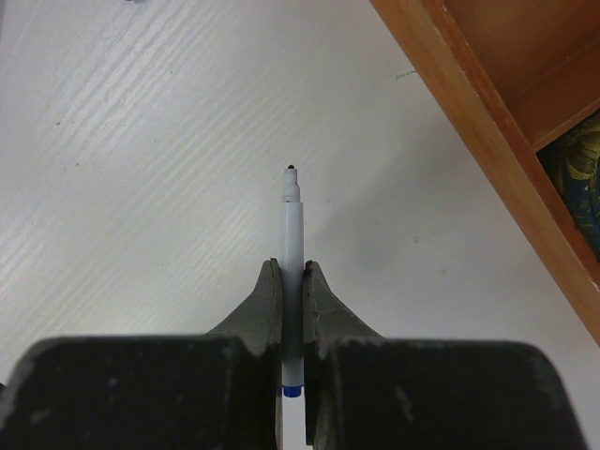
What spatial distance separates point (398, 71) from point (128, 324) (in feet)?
0.67

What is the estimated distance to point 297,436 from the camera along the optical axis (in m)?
0.25

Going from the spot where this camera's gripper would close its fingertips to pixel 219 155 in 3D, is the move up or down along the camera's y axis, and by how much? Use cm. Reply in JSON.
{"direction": "up", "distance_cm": 5.2}

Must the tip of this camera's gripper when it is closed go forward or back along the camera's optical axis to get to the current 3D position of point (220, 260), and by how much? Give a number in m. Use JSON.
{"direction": "forward", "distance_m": 0.052}

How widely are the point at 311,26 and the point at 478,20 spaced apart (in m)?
0.07

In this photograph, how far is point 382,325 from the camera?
0.22 m

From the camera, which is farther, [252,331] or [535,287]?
[535,287]

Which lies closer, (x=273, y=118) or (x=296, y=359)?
(x=296, y=359)

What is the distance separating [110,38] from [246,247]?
0.380ft

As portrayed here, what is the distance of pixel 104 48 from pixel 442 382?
0.623 ft

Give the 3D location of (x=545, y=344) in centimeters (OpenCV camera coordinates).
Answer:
(14.9, 7.2, 22.1)

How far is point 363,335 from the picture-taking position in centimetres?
7.7

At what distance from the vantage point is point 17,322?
8.60 inches

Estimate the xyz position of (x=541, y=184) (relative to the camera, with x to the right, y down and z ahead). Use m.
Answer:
(0.090, -0.016, 0.134)

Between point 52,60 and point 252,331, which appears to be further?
point 52,60

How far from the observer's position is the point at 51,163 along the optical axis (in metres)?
0.18

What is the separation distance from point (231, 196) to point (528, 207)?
0.14m

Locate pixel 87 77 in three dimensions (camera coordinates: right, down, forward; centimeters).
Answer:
(-9.8, -6.9, 16.7)

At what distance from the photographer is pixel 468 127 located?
0.15 meters

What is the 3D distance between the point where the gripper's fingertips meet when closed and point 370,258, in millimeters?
65

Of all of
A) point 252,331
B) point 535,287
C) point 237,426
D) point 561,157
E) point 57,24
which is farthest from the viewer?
point 535,287

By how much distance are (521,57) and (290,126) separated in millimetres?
108

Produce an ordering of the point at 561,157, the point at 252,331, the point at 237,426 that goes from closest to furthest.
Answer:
the point at 237,426, the point at 252,331, the point at 561,157

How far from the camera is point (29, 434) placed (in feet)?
0.10

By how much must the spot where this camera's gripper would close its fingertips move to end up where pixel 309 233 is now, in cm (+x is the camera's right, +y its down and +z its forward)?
(0.7, -1.3, 4.6)

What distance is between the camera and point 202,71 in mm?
166

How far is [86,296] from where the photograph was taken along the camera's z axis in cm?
21.1
